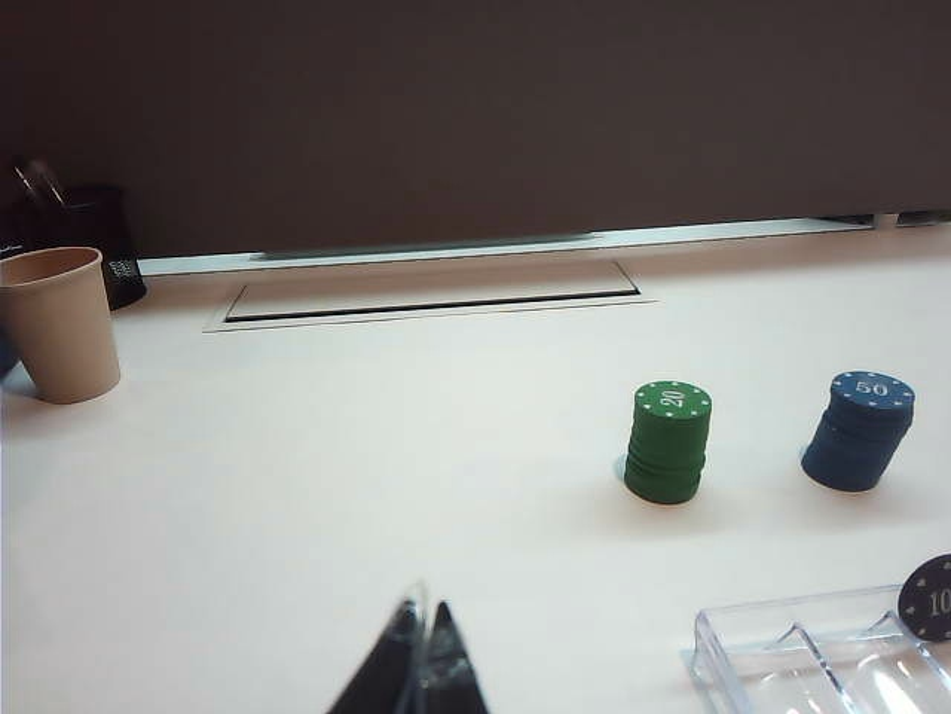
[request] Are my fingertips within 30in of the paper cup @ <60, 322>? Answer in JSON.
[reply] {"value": true}
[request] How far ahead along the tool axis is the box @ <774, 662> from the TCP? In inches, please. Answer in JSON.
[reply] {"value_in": 4.4}
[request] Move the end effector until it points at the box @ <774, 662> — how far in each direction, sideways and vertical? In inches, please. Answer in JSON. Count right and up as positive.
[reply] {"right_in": 4.8, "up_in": -6.1}
